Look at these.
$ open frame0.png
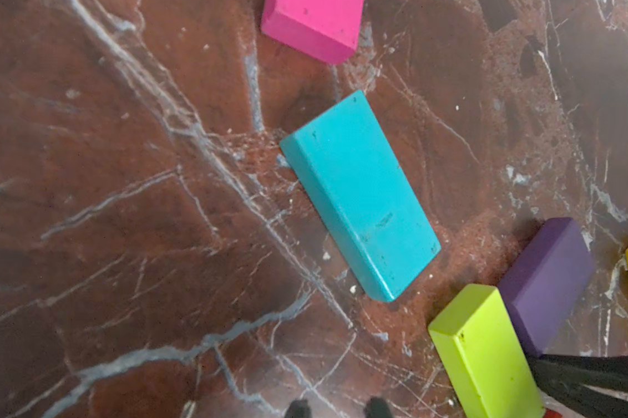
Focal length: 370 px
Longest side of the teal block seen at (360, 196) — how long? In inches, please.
2.3 inches
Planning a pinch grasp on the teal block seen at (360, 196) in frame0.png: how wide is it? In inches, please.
1.2 inches
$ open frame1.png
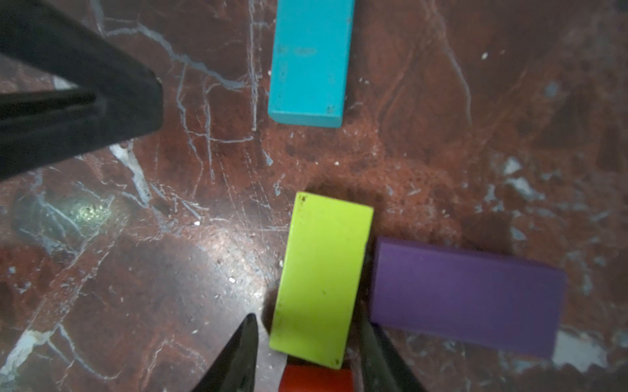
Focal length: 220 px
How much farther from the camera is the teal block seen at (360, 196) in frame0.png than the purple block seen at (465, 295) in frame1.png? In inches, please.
1.6 inches
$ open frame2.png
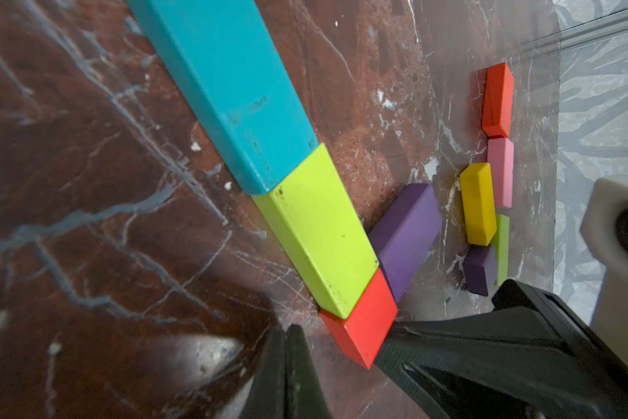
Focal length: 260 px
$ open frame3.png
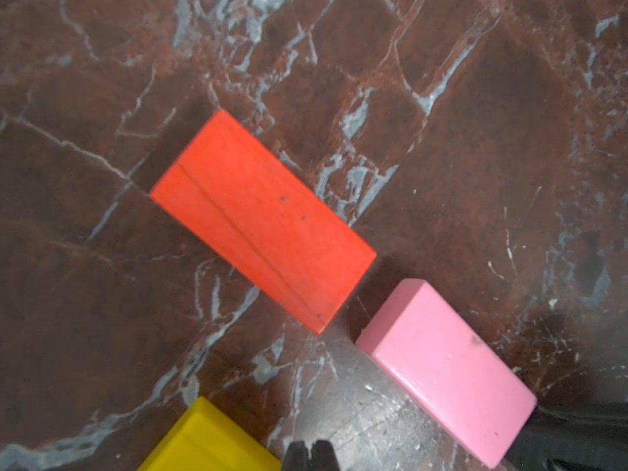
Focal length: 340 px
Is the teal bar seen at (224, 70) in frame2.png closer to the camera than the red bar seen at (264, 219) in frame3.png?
Yep
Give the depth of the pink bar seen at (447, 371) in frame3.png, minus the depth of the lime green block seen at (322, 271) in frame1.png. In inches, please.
1.0 inches
